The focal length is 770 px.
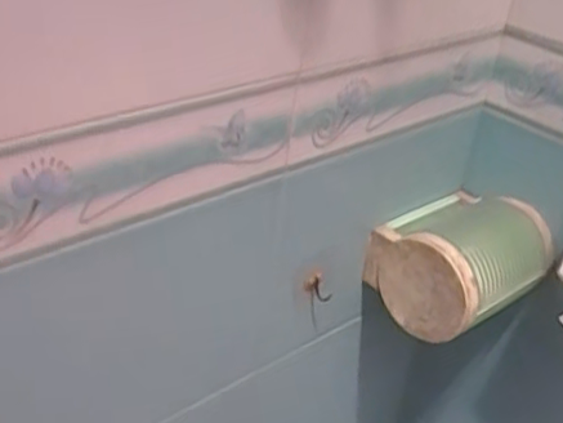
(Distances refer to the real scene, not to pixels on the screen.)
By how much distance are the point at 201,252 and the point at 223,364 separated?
157mm

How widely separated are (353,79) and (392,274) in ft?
0.830

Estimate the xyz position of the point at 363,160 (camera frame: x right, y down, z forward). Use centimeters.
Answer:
(9.0, -5.5, 84.7)

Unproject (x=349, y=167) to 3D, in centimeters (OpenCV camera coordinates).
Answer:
(7.3, -4.8, 83.4)

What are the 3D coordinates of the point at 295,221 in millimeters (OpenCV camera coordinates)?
(15, 10, 811)

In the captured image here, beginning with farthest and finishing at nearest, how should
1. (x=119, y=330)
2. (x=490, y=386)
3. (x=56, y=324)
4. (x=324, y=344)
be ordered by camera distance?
(x=490, y=386) → (x=324, y=344) → (x=119, y=330) → (x=56, y=324)

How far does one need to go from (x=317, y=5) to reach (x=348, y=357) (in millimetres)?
519

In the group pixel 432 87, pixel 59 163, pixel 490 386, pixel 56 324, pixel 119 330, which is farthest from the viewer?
pixel 490 386

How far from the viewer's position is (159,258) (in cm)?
69.2

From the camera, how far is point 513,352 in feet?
3.390

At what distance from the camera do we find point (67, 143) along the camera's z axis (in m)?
0.559

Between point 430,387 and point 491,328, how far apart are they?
0.517ft

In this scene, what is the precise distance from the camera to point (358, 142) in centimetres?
82.2

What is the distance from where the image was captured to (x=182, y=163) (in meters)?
0.633

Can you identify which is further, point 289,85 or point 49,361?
point 289,85

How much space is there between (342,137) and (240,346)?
0.250 meters

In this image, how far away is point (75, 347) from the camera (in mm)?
665

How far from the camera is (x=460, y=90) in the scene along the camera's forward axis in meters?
0.897

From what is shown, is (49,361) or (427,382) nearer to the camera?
(49,361)

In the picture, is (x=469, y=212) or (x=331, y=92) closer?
(x=331, y=92)

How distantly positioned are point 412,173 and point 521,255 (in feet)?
0.514

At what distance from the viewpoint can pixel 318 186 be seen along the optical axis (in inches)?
31.94

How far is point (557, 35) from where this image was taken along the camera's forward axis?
34.97 inches
